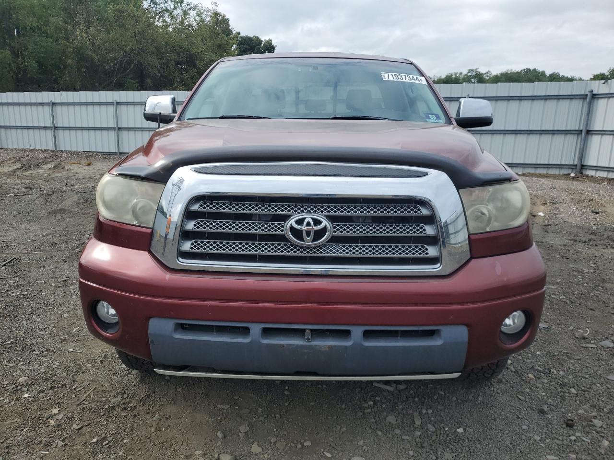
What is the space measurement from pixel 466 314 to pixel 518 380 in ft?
3.72

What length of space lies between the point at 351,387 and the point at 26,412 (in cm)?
160

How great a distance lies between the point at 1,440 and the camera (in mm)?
1980

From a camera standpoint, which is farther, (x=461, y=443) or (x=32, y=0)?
(x=32, y=0)

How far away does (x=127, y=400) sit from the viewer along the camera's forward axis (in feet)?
7.52

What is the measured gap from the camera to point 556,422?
2.15 meters

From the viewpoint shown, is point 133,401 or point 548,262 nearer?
point 133,401

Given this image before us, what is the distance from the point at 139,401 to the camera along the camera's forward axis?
7.49ft

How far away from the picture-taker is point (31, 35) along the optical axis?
2873 cm

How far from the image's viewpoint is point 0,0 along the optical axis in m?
28.4

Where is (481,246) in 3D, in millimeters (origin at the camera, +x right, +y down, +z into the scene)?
(672, 64, 1749)

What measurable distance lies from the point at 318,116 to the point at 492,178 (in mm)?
1241

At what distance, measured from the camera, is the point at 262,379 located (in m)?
1.80

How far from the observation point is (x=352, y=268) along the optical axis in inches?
67.5

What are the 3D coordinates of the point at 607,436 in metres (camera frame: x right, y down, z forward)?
(1.35, 0.93, 2.04)

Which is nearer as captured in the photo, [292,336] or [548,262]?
[292,336]

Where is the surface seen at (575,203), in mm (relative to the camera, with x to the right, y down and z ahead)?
(4790, -474, 8102)

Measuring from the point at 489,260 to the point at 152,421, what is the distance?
167cm

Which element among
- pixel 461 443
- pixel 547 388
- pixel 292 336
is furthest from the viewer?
pixel 547 388

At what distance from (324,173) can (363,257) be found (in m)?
0.35

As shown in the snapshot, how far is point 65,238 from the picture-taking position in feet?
17.6

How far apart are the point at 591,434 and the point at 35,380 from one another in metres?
2.78

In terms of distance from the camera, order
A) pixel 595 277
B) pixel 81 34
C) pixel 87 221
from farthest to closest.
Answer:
pixel 81 34
pixel 87 221
pixel 595 277
